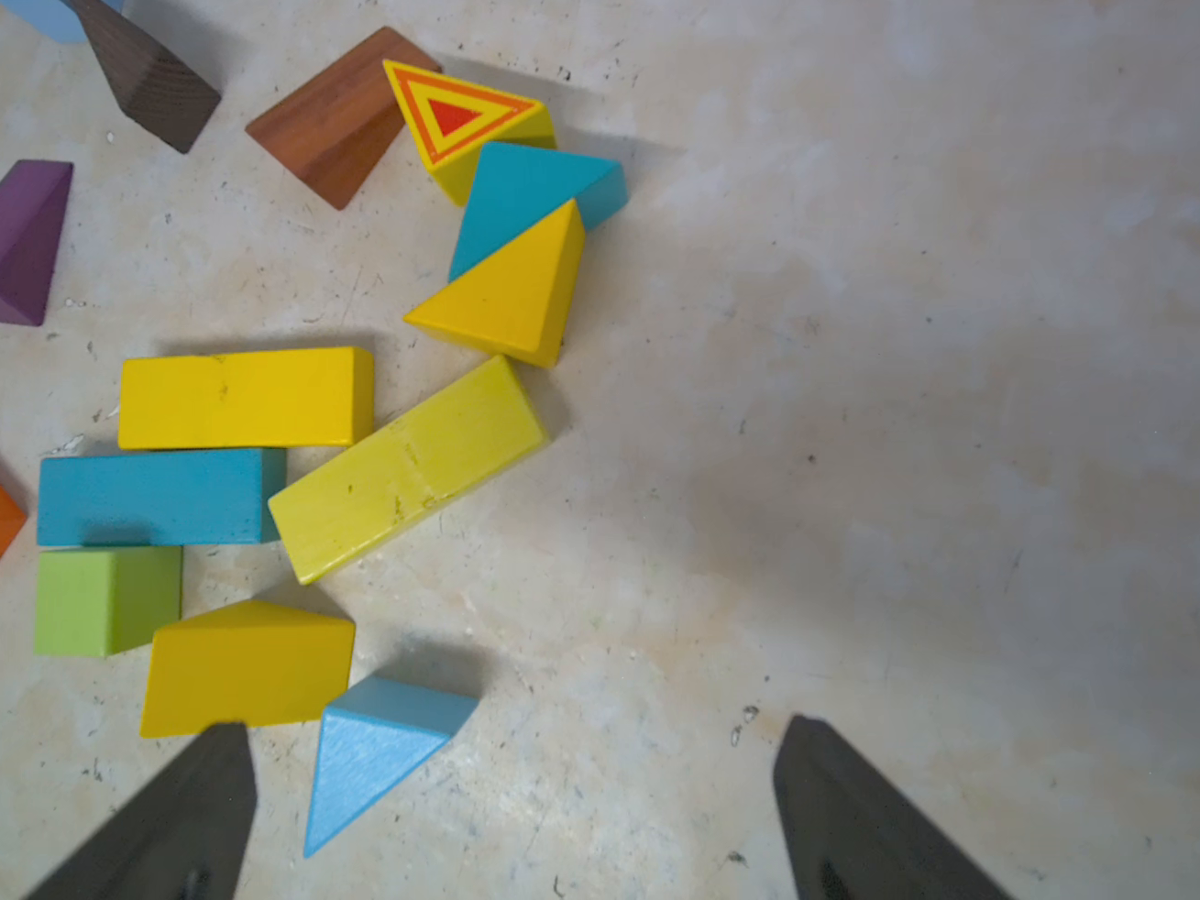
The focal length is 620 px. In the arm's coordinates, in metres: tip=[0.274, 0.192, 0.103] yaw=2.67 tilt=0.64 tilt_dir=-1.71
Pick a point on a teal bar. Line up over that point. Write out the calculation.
Teal bar: pixel (155, 497)
Spot straight below the gripper: (595, 613)
Error right in the picture ≈ -0.146 m
Error up in the picture ≈ 0.029 m
Picture right, in the arm's axes = (cos(yaw), sin(yaw)) = (cos(2.67), sin(2.67)) = (-0.891, 0.454)
Picture up, in the arm's axes = (-sin(yaw), cos(yaw)) = (-0.454, -0.891)
Move = error right × picture right + error up × picture up = -0.146 × (-0.891, 0.454) + 0.029 × (-0.454, -0.891) = (0.117, -0.092) m
Goal = tip + move = (0.274, 0.192) + (0.117, -0.092) = (0.391, 0.100) m
Length of the move = √(0.117² + (-0.092)²) = 0.149 m
Already lined up (within 0.02 m)? 0.149 ≥ 0.02, so no
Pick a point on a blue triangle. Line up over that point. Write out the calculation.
Blue triangle: pixel (375, 753)
Spot straight below the gripper: (595, 613)
Error right in the picture ≈ -0.056 m
Error up in the picture ≈ -0.032 m
Picture right, in the arm's axes = (cos(yaw), sin(yaw)) = (cos(2.67), sin(2.67)) = (-0.891, 0.454)
Picture up, in the arm's axes = (-sin(yaw), cos(yaw)) = (-0.454, -0.891)
Move = error right × picture right + error up × picture up = -0.056 × (-0.891, 0.454) + (-0.032) × (-0.454, -0.891) = (0.064, 0.003) m
Goal = tip + move = (0.274, 0.192) + (0.064, 0.003) = (0.338, 0.195) m
Length of the move = √(0.064² + 0.003²) = 0.064 m
Already lined up (within 0.02 m)? 0.064 ≥ 0.02, so no
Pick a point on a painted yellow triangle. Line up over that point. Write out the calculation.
Painted yellow triangle: pixel (462, 115)
Spot straight below the gripper: (595, 613)
Error right in the picture ≈ -0.035 m
Error up in the picture ≈ 0.134 m
Picture right, in the arm's axes = (cos(yaw), sin(yaw)) = (cos(2.67), sin(2.67)) = (-0.891, 0.454)
Picture up, in the arm's axes = (-sin(yaw), cos(yaw)) = (-0.454, -0.891)
Move = error right × picture right + error up × picture up = -0.035 × (-0.891, 0.454) + 0.134 × (-0.454, -0.891) = (-0.030, -0.135) m
Goal = tip + move = (0.274, 0.192) + (-0.030, -0.135) = (0.244, 0.057) m
Length of the move = √((-0.030)² + (-0.135)²) = 0.138 m
Already lined up (within 0.02 m)? 0.138 ≥ 0.02, so no
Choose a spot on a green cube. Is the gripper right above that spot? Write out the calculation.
Green cube: pixel (107, 601)
Spot straight below the gripper: (595, 613)
Error right in the picture ≈ -0.146 m
Error up in the picture ≈ 0.000 m
Picture right, in the arm's axes = (cos(yaw), sin(yaw)) = (cos(2.67), sin(2.67)) = (-0.891, 0.454)
Picture up, in the arm's axes = (-sin(yaw), cos(yaw)) = (-0.454, -0.891)
Move = error right × picture right + error up × picture up = -0.146 × (-0.891, 0.454) + 0.000 × (-0.454, -0.891) = (0.130, -0.066) m
Goal = tip + move = (0.274, 0.192) + (0.130, -0.066) = (0.404, 0.126) m
Length of the move = √(0.130² + (-0.066)²) = 0.146 m
Lined up (within 0.02 m)? 0.146 ≥ 0.02, so no
